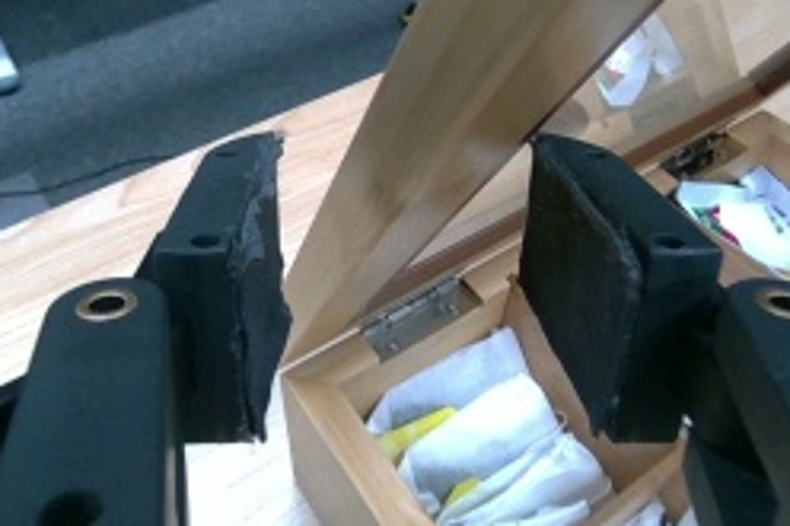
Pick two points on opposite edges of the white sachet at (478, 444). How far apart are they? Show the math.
Real span ≈ 2.0 cm
Edge pixels: (458, 413), (495, 470)
Span in pixels = sqrt((495 - 458)^2 + (470 - 413)^2) = 68 px
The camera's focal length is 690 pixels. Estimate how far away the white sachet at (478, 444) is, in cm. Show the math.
Depth = focal length * real span / span in pixels = 690 * 2.0 / 68 = 20.3 cm
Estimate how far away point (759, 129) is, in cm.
27.8
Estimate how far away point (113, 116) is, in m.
1.434
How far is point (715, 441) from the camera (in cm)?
7.5
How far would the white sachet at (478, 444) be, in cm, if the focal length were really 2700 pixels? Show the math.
Depth = focal length * real span / span in pixels = 2700 * 2.0 / 68 = 79.4 cm
